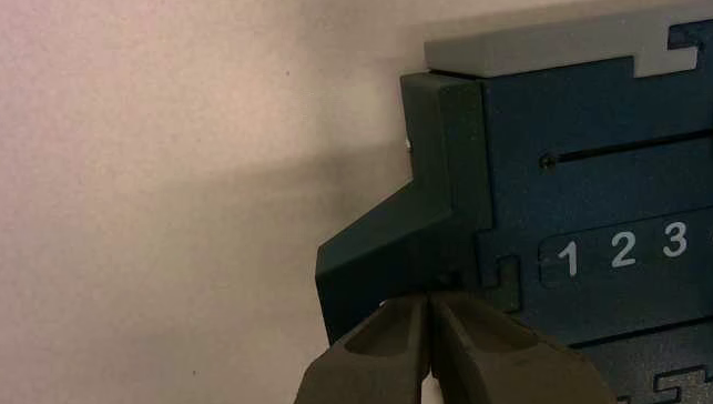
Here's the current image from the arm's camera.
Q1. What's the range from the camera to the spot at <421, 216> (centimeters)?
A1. Maybe 11.1 centimeters.

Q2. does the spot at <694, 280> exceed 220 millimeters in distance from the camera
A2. Nope.

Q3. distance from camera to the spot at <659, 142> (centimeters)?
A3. Close to 10.3 centimeters.

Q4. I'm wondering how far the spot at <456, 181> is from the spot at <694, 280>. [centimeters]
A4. roughly 7.1 centimeters

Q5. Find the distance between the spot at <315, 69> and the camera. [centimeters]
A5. I'd say 13.7 centimeters.

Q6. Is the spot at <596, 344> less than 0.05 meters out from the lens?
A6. Nope.

